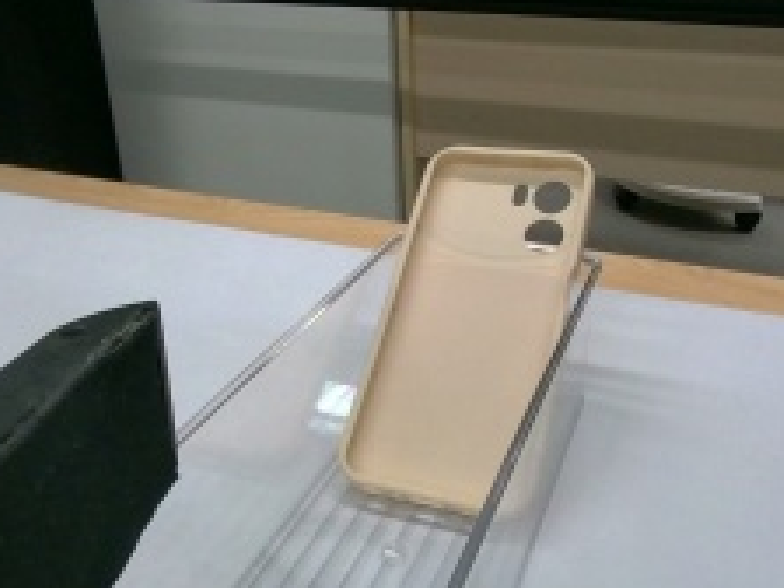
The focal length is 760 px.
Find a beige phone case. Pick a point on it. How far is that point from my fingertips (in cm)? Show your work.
Where the fingertips would meet: at (509, 326), depth ≈ 11.2 cm
Beige phone case: at (495, 239), depth ≈ 35.0 cm
Ahead = object depth − fingertip depth = 35.0 − 11.2 = 23.8 cm
Right of the fingertips ≈ 1.2 cm
Down from the fingertips ≈ -2.6 cm
Distance = √(ahead² + right² + down²) = √(23.8² + 1.2² + (-2.6)²) = 24.0 cm
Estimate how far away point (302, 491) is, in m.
0.309
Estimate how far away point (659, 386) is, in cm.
37.4
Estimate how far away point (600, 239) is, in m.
2.036
